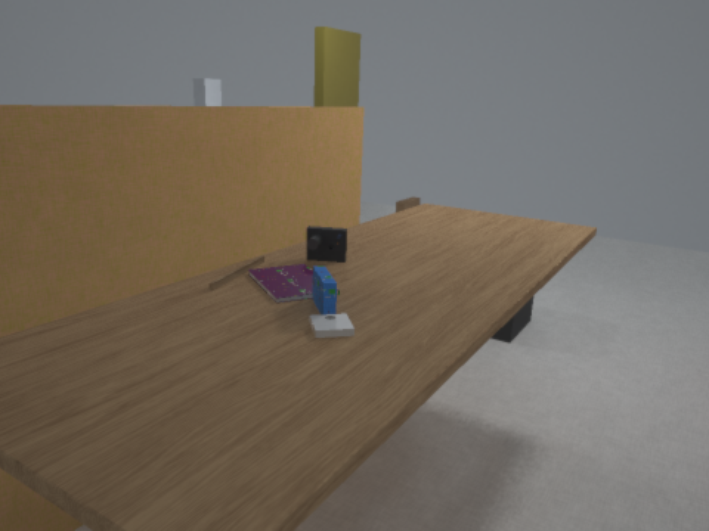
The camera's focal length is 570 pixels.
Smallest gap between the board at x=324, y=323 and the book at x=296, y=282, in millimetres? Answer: 124
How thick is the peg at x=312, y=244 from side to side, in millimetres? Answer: 30
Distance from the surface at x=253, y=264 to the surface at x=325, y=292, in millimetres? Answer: 386
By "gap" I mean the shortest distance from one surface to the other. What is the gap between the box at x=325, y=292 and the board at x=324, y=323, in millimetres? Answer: 11
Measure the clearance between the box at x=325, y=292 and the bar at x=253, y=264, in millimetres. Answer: 226
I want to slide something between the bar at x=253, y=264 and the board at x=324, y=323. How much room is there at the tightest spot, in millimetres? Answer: 283
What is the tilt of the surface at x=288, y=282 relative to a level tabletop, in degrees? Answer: 0
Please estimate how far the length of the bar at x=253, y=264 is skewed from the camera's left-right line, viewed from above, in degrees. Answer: 71
